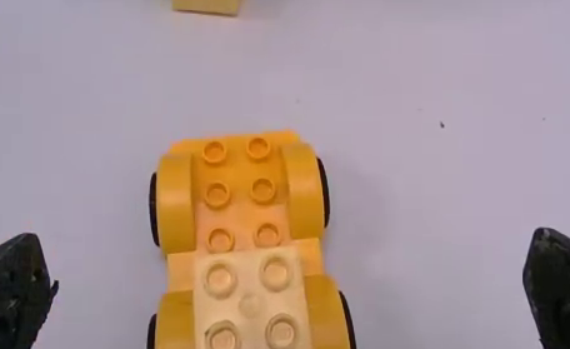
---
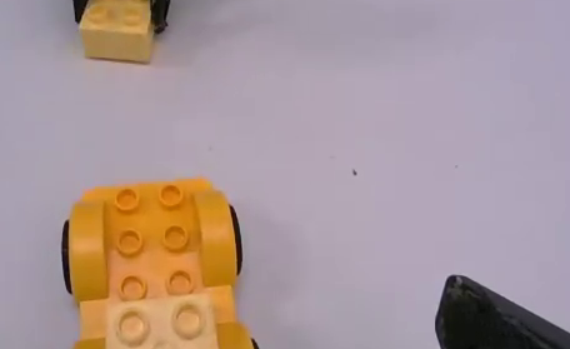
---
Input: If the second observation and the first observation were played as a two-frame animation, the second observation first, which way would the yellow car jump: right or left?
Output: right
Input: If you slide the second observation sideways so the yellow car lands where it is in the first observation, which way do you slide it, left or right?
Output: right
